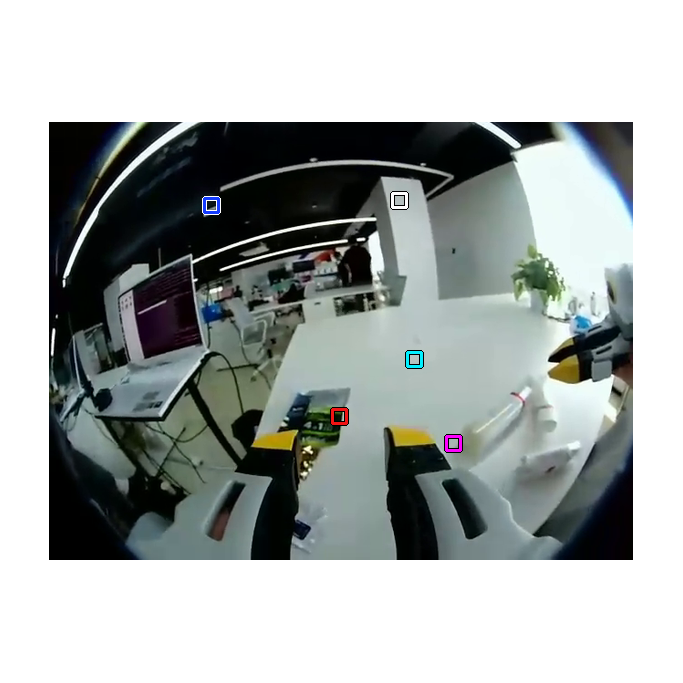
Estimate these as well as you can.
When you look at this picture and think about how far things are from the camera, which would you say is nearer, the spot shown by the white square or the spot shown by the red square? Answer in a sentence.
Of the spot shown by the red square and the spot shown by the white square, the one nearer the lens is the spot shown by the red square.
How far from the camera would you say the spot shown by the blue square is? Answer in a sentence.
The spot shown by the blue square appears at a camera distance of 9.4 inches.
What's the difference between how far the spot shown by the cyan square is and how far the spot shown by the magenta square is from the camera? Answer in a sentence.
Measured from the camera, the spot shown by the cyan square sits behind the spot shown by the magenta square by 10.6 inches.
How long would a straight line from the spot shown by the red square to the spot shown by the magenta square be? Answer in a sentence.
The spot shown by the red square and the spot shown by the magenta square are 7.8 inches apart.
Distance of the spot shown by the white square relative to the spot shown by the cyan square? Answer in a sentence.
The Euclidean distance from the spot shown by the cyan square to the spot shown by the white square measures 120.1 inches.
